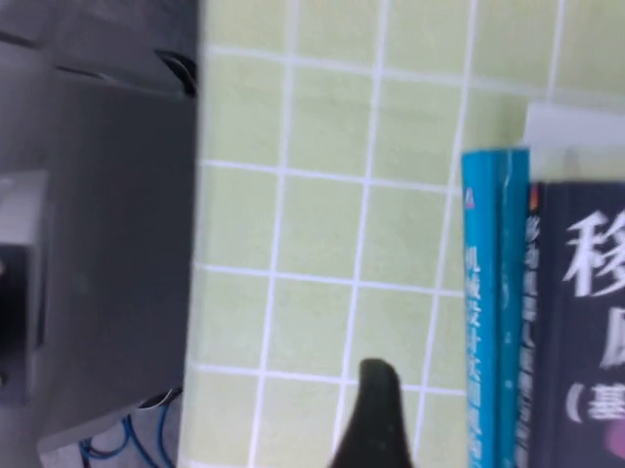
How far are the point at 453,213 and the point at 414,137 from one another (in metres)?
0.04

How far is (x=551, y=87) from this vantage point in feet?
0.91

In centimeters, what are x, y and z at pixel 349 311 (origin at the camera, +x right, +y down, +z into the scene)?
(2.1, 3.4, 28.4)

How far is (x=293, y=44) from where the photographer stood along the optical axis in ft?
0.88

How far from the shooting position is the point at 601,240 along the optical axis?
0.728ft

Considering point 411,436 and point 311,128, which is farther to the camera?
point 311,128

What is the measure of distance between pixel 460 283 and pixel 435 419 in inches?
7.97

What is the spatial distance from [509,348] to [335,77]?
14.0cm

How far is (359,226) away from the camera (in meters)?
0.28

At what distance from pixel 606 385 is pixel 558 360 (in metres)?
0.02

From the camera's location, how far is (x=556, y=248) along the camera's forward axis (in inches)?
8.73

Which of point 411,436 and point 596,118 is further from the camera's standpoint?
point 596,118

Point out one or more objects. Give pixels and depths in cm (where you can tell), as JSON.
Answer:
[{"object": "book", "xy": [586, 321], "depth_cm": 22.5}, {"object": "grey block", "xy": [99, 244]}]

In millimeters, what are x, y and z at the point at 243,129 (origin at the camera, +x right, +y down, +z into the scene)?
(-28, -51, 270)

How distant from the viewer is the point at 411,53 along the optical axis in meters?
0.27

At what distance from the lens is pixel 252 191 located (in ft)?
0.90

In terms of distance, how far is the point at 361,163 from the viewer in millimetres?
275

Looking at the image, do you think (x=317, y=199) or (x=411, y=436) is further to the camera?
(x=317, y=199)
